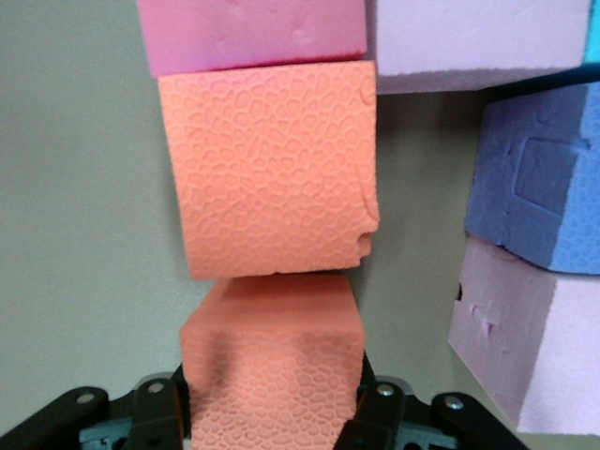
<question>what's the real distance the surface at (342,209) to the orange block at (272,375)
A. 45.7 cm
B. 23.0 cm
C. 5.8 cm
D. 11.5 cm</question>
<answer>C. 5.8 cm</answer>
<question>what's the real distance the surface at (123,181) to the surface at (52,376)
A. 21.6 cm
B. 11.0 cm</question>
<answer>B. 11.0 cm</answer>
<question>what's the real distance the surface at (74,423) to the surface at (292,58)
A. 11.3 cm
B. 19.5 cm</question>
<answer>A. 11.3 cm</answer>
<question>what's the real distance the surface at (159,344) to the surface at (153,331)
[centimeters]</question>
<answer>0.8 cm.</answer>
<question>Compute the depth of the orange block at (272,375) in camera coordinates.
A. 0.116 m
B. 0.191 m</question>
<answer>A. 0.116 m</answer>
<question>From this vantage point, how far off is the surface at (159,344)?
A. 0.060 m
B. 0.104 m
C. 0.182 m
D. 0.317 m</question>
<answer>C. 0.182 m</answer>
